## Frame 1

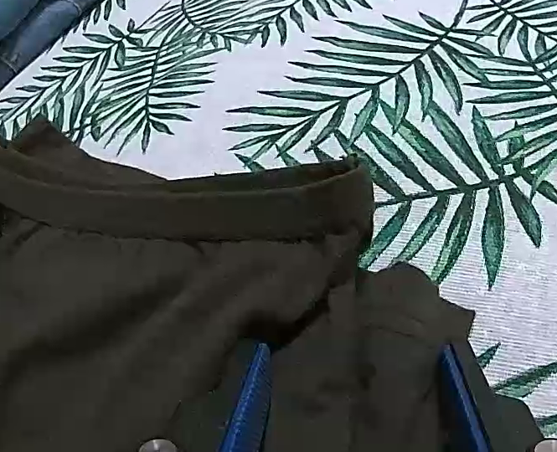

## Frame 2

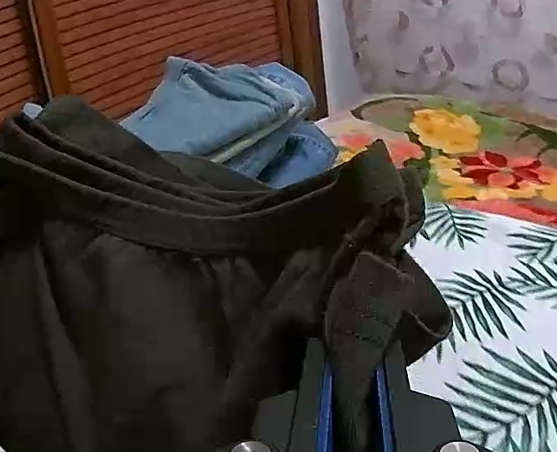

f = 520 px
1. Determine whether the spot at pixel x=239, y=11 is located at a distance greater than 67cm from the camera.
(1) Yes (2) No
(1)
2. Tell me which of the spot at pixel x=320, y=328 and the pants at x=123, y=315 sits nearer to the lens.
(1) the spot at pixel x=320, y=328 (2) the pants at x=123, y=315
(1)
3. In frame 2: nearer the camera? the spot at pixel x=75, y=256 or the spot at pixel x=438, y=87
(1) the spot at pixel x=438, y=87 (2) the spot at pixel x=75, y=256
(2)
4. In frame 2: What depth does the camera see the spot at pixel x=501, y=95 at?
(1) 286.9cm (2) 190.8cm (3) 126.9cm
(2)
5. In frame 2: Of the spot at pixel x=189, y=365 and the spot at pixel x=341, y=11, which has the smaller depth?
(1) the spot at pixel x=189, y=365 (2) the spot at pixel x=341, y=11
(1)
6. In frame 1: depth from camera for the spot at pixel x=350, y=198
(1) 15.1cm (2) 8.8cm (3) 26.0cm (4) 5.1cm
(1)
